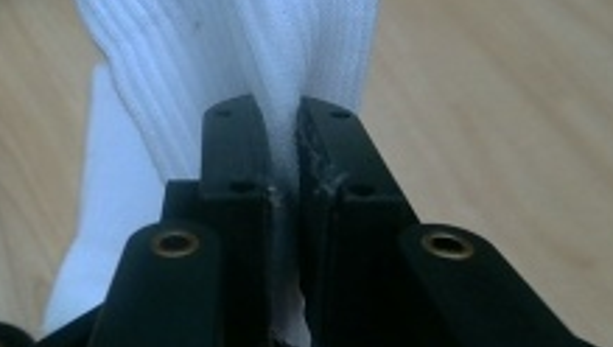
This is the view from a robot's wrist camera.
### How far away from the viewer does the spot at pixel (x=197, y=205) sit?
0.078 m

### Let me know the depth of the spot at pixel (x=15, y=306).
0.237 m

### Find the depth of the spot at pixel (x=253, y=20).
0.104 m

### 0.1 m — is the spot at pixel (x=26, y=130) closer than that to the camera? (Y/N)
N

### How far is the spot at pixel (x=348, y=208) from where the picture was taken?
0.078 m

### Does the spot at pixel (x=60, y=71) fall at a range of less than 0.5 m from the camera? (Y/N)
Y

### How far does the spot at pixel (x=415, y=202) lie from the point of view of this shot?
0.301 m

